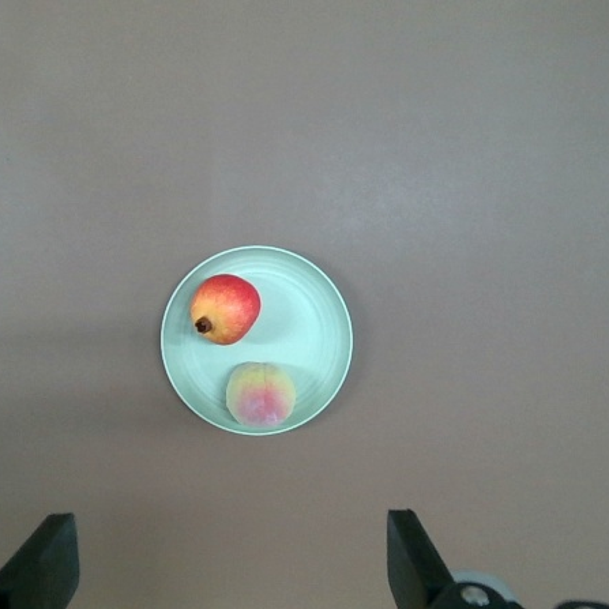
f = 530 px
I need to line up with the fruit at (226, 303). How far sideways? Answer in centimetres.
left 2.8 centimetres

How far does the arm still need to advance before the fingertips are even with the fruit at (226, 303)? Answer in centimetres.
39.5 centimetres

